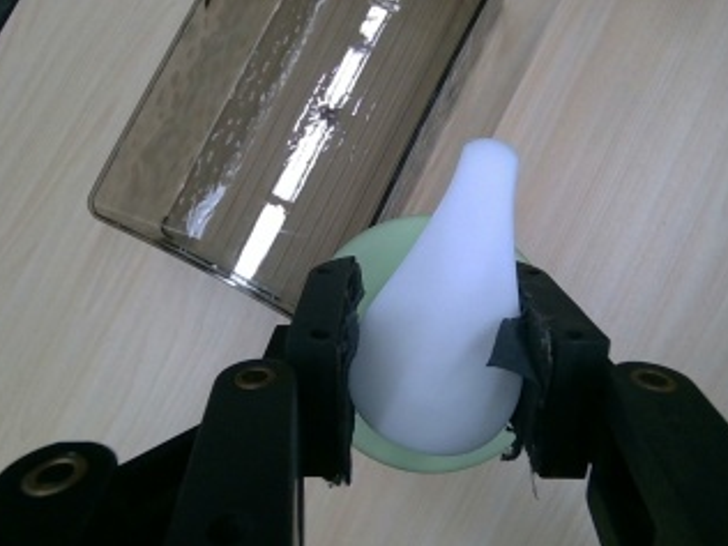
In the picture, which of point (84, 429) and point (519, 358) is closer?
point (519, 358)

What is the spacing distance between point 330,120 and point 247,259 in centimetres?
11.3

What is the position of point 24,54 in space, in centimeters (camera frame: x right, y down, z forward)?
(-26.1, -16.8, 39.0)

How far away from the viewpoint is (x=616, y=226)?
1.057 feet

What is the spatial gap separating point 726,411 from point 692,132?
7.13 inches

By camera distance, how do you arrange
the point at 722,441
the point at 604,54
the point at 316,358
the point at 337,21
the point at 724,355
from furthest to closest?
the point at 337,21 > the point at 604,54 > the point at 724,355 > the point at 316,358 > the point at 722,441

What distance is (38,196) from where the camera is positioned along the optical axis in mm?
377

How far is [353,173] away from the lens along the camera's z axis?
1.141 ft

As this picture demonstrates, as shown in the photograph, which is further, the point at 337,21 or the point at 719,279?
the point at 337,21

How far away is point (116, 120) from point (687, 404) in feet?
1.329

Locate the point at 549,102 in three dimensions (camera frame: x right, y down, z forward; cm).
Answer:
(12.6, -11.6, 33.5)

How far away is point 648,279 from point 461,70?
18.2 centimetres

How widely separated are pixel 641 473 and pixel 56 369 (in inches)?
15.65

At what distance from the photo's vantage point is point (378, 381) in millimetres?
102

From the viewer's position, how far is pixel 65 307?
1.200 feet

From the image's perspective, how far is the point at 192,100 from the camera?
0.328 meters

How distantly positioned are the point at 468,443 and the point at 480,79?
30.2cm

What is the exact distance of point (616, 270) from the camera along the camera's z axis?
32.0 cm

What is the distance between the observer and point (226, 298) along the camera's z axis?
352 millimetres

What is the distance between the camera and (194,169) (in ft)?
1.180

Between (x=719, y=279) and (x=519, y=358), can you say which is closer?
(x=519, y=358)

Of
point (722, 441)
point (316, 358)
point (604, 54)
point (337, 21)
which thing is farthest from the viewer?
point (337, 21)

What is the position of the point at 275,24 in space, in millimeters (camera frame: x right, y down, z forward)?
(-64, -180, 362)
